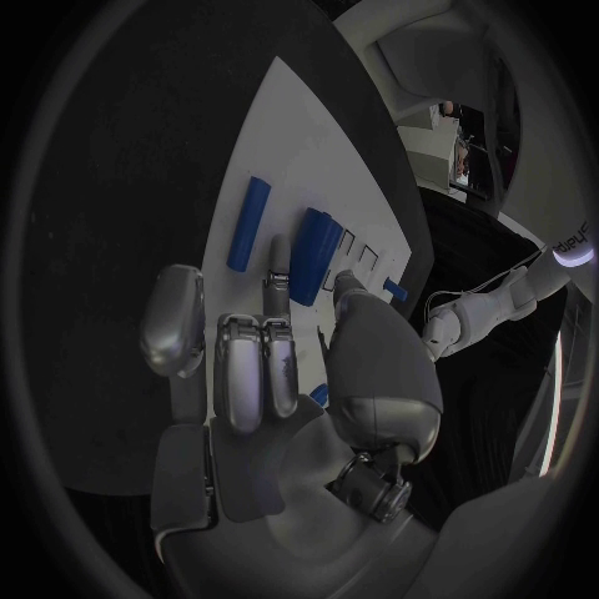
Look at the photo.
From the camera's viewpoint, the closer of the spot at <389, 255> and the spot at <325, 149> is the spot at <325, 149>.
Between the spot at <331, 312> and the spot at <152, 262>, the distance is 20.0 centimeters.
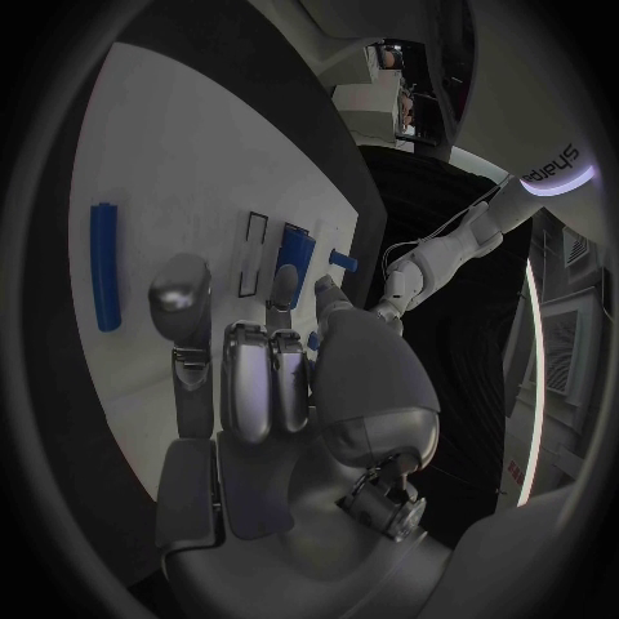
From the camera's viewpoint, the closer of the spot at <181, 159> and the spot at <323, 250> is the spot at <181, 159>.
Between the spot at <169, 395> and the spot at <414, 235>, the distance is 145.2 centimeters.
